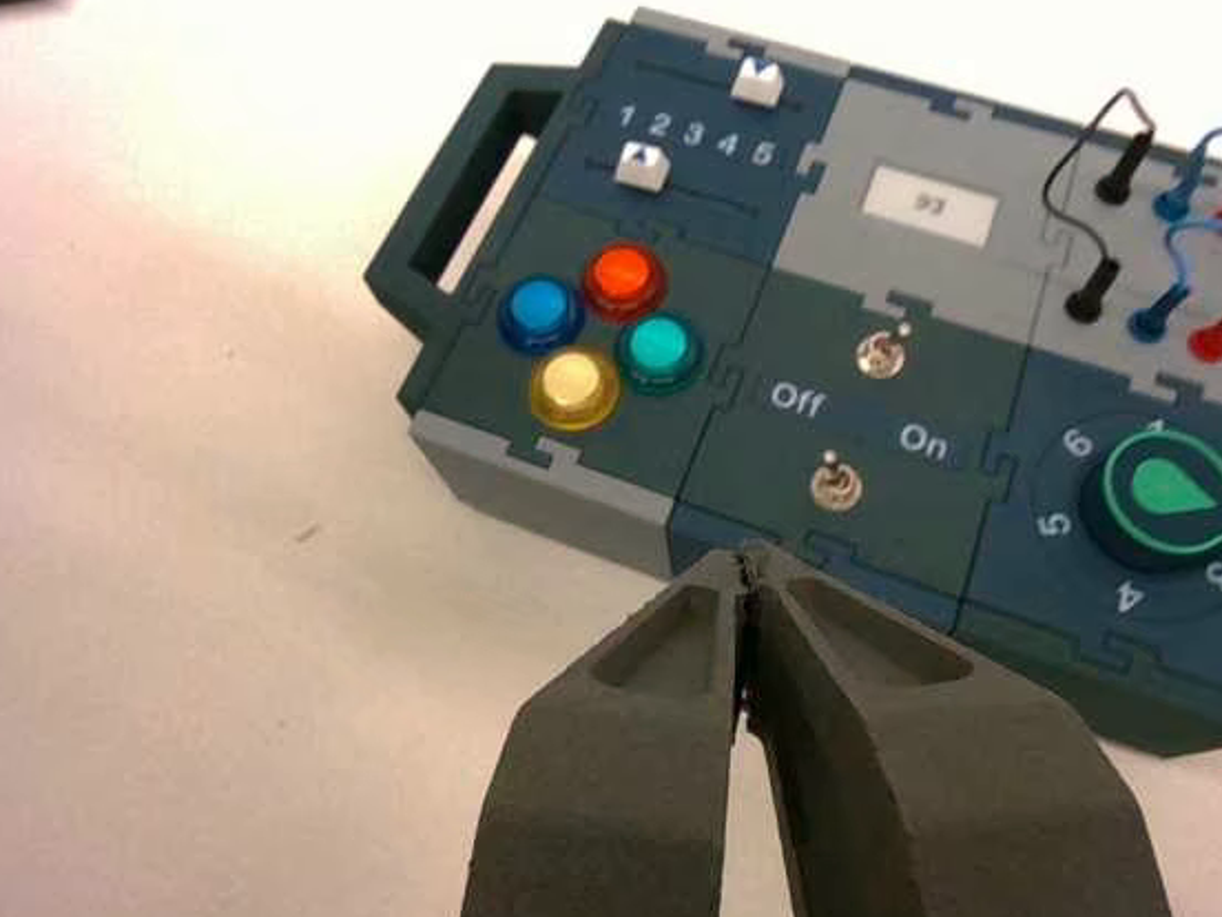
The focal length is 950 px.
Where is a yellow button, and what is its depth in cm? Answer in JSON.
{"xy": [576, 379], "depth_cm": 33.7}
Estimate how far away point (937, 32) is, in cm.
52.2
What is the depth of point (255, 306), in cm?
46.5
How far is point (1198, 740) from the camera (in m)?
0.32
